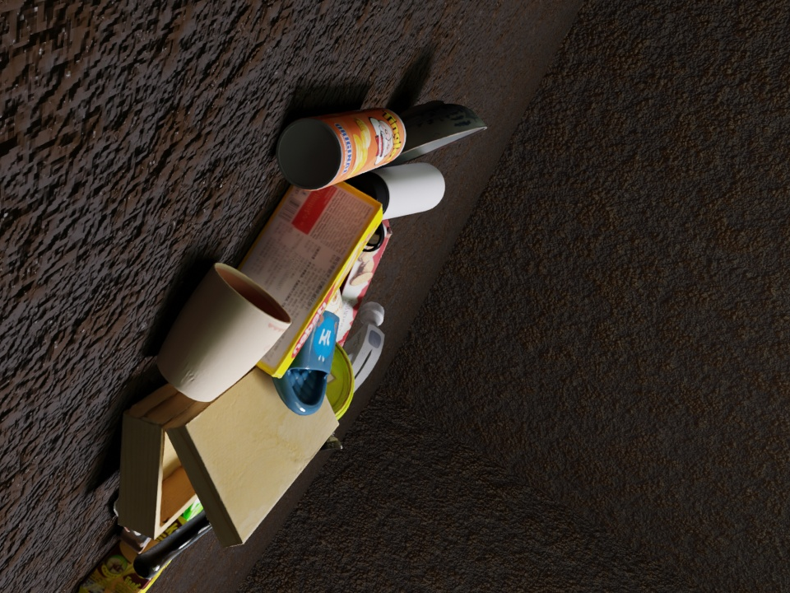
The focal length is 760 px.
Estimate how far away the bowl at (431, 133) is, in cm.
98.5
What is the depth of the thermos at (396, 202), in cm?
99.0
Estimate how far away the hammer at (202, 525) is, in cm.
96.3
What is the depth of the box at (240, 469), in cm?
78.5
